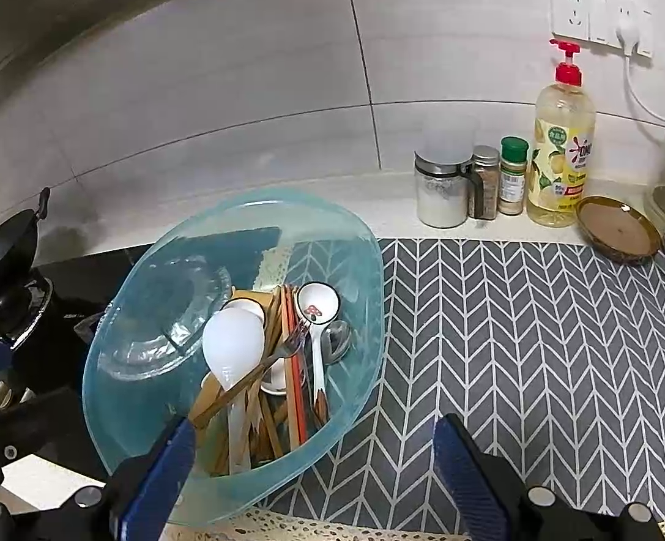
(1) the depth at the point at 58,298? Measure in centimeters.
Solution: The estimated depth of the point at 58,298 from the camera is 58.3 cm.
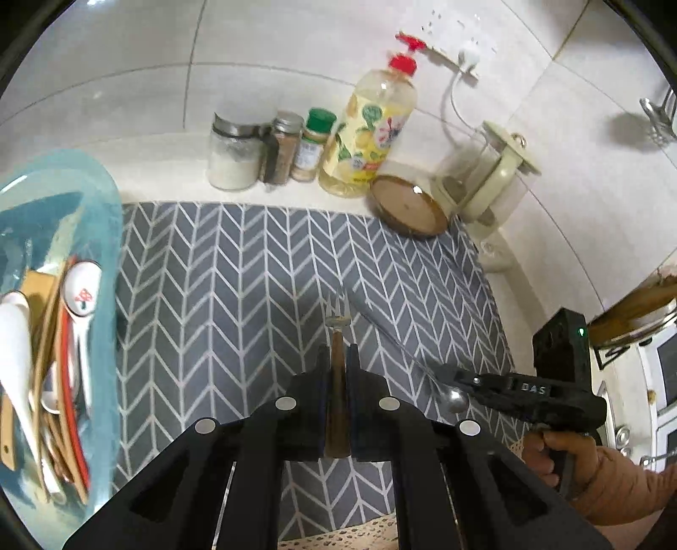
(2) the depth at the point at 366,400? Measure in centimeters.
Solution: The estimated depth of the point at 366,400 from the camera is 8.5 cm.
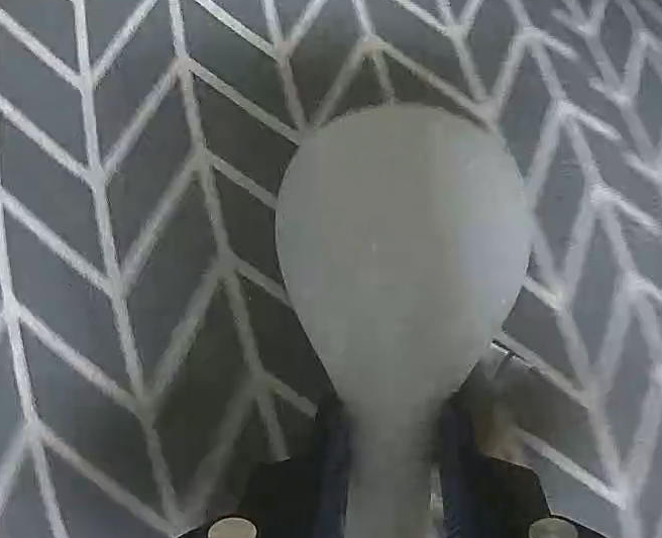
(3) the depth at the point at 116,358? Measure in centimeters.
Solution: The estimated depth of the point at 116,358 from the camera is 16.5 cm.
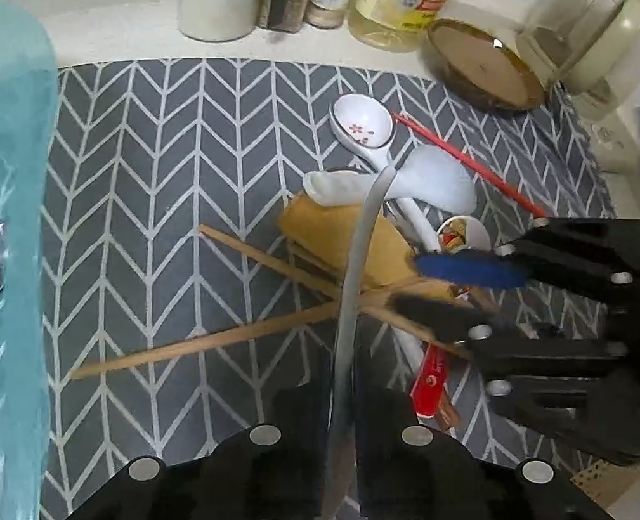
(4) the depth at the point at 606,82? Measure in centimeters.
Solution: The estimated depth of the point at 606,82 from the camera is 36.9 cm.
